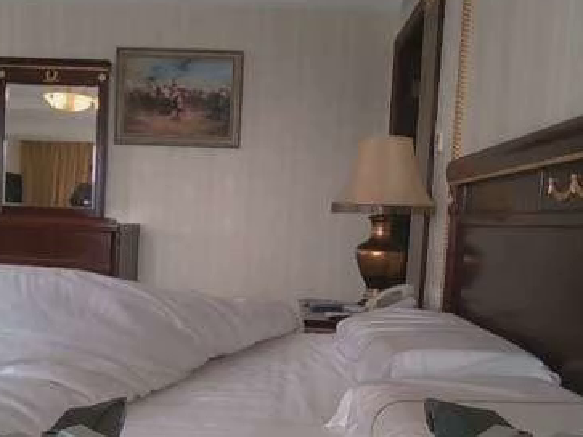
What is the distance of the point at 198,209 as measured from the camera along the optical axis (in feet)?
13.085

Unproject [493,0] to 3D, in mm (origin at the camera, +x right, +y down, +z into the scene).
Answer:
(656, -707, 2154)

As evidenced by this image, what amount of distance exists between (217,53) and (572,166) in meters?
2.973

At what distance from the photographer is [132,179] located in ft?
13.066

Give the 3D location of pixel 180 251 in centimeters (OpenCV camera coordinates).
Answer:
(-71.1, 21.4, 398.3)

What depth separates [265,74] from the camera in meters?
4.002

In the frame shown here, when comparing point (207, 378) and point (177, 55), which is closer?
point (207, 378)

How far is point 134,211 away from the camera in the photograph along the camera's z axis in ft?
13.060

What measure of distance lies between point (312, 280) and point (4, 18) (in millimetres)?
2572

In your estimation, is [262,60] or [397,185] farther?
[262,60]

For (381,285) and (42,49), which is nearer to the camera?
(381,285)

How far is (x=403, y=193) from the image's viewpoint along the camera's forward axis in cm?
260.0

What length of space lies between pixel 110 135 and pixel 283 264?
1.369 m

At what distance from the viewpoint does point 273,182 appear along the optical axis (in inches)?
157.33

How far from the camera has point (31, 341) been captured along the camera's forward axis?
3.140 feet

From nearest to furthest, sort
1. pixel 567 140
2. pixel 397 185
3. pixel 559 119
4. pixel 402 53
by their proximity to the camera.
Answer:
pixel 567 140, pixel 559 119, pixel 397 185, pixel 402 53

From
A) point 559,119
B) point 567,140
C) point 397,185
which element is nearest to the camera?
point 567,140

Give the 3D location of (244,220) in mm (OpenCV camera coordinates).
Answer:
(-300, 21, 3991)

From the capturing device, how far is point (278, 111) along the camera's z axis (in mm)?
4002

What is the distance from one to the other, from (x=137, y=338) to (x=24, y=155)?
3.169m

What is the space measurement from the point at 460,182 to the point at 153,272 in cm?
237.6

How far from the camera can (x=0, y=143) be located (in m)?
3.922

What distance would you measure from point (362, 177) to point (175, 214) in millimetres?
1679
